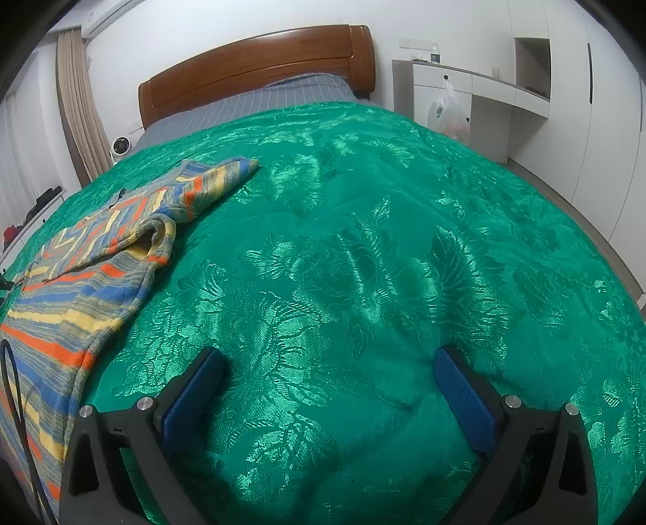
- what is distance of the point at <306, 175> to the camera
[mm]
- 224 millimeters
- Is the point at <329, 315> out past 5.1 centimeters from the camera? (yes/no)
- yes
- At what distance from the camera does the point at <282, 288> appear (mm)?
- 123 millimeters
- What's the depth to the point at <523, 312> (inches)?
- 3.7 inches
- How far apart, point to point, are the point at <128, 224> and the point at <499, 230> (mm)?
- 324 millimeters
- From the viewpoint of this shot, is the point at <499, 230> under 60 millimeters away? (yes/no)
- no
